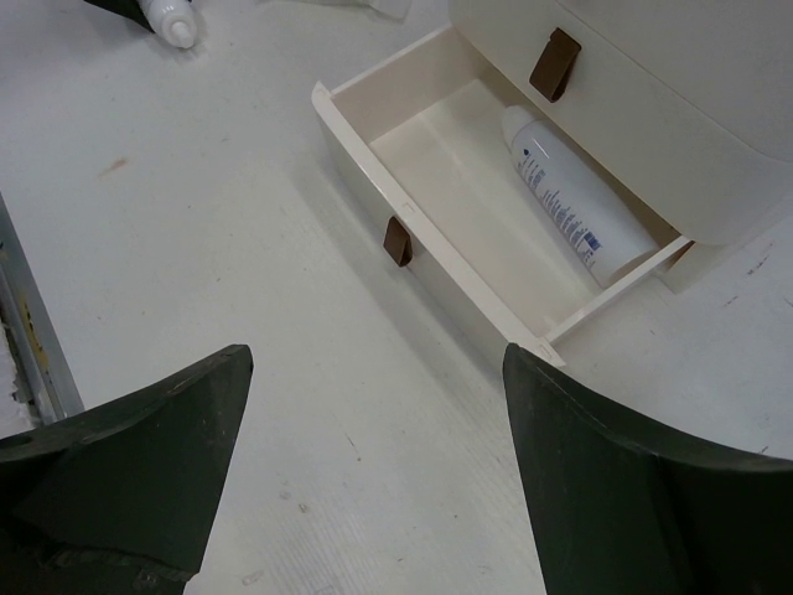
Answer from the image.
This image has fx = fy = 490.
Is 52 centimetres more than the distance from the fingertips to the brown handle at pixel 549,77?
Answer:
Yes
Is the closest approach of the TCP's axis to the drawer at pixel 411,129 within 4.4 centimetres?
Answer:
No
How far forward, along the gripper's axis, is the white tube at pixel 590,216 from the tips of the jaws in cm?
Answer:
18.1
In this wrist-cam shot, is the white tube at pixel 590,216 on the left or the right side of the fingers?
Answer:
right
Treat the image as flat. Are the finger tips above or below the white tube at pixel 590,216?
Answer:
Below
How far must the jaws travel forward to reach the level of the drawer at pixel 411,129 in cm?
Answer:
31.0
